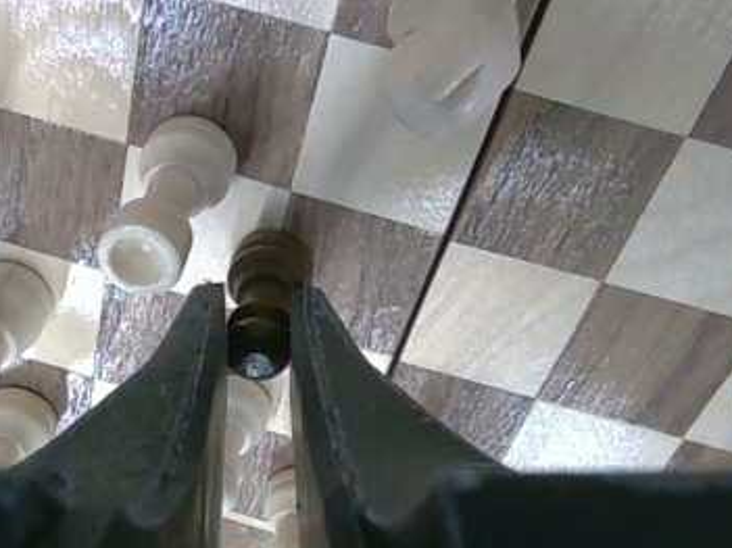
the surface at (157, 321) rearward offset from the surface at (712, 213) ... 0.028 m.
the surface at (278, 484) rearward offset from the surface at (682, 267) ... 0.041 m.
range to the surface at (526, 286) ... 0.165 m.
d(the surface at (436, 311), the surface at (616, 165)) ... 0.043 m.
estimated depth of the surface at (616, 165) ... 0.148 m.
